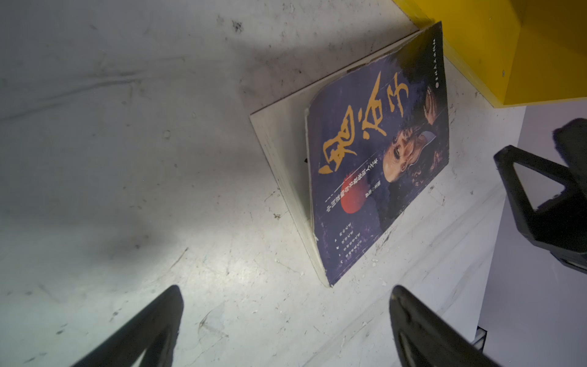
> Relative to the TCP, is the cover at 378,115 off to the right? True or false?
True
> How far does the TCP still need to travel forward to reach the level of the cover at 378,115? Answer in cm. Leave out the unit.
11.0
